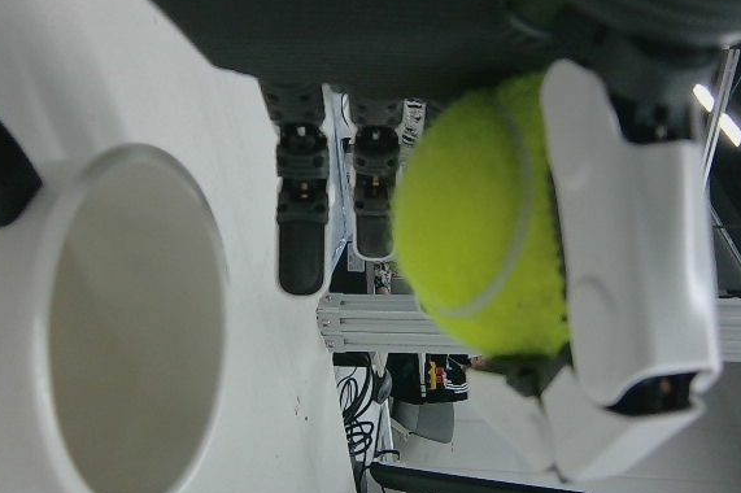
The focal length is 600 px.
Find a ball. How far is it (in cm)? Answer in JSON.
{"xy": [482, 218], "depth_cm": 9.4}
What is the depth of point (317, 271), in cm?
17.6
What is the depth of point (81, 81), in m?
0.262
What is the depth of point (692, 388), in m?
0.078
